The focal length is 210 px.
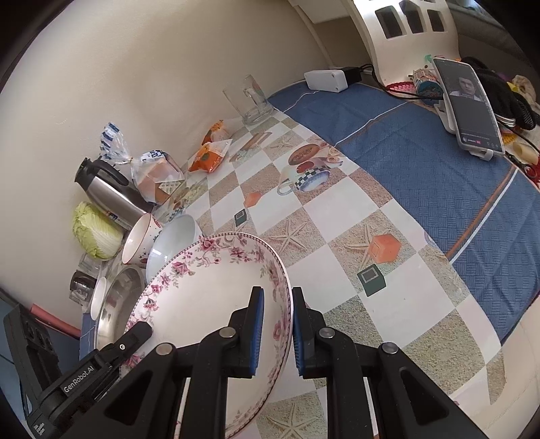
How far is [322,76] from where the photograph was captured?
0.348 m

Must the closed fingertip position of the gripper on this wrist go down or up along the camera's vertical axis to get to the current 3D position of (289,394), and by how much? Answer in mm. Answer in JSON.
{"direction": "down", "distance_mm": 100}

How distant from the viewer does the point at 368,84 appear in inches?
12.58

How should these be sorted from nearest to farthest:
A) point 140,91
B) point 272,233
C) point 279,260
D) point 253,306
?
point 253,306 < point 279,260 < point 272,233 < point 140,91

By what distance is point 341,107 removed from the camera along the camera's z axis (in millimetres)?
312

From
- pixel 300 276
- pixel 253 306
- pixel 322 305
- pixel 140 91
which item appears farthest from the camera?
pixel 140 91

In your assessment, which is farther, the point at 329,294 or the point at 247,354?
the point at 329,294

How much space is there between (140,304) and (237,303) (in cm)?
11.1

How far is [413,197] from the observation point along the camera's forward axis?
174 mm

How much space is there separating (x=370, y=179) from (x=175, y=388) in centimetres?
24.2

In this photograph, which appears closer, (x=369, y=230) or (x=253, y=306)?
(x=253, y=306)

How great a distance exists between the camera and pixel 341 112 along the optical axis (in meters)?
0.302

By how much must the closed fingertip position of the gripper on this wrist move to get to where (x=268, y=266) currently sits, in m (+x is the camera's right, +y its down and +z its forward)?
(-0.005, -0.017, 0.014)

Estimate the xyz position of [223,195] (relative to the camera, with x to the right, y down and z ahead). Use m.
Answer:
(-0.087, -0.073, 0.346)

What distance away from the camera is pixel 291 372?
6.08 inches

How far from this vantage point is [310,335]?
0.077 meters

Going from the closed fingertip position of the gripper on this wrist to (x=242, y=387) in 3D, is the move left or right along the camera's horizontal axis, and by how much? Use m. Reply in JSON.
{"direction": "left", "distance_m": 0.022}

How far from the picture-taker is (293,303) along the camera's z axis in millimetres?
99

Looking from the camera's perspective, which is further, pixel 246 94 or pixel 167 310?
pixel 246 94

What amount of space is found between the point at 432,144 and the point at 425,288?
184 mm

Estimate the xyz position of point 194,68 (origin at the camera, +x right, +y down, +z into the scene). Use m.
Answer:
(-0.216, -0.462, 0.390)

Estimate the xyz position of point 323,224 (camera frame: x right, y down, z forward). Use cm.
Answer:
(5.2, -1.4, 21.4)

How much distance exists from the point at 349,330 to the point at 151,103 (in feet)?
2.186

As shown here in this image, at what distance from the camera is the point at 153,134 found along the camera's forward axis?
48.1cm

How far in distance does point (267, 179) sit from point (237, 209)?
0.064 meters

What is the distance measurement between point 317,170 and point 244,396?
26.1 centimetres

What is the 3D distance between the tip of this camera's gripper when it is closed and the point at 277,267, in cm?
1.8
